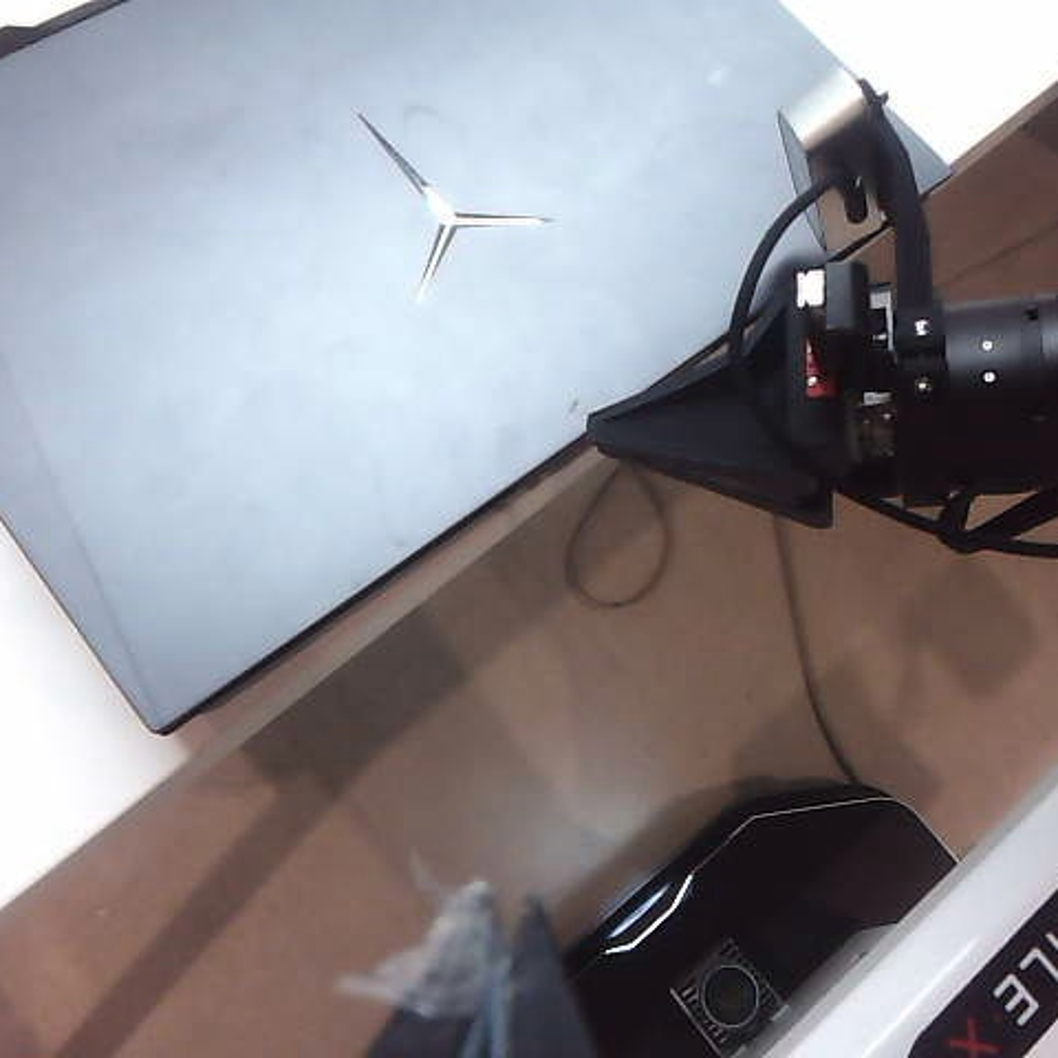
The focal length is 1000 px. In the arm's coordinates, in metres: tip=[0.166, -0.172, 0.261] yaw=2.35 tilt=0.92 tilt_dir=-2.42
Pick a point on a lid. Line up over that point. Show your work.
Lid: pixel (270, 378)
Where the gripper would land: (499, 955)
Gap right in the picture: about -0.092 m
Gap up in the picture: about 0.182 m
Picture right, in the arm's axes = (cos(yaw), sin(yaw)) = (cos(2.35), sin(2.35)) = (-0.703, 0.711)
Picture up, in the arm's axes = (-sin(yaw), cos(yaw)) = (-0.711, -0.703)
Move = gap right * picture right + gap up * picture up = -0.092 * (-0.703, 0.711) + 0.182 * (-0.711, -0.703) = (-0.065, -0.193) m
Target = tip + move = (0.166, -0.172) + (-0.065, -0.193) = (0.101, -0.365) m
Length of the move = sqrt((-0.065)^2 + (-0.193)^2) = 0.204 m
Lined up already (within 0.02 m)? 0.204 >= 0.02, so no
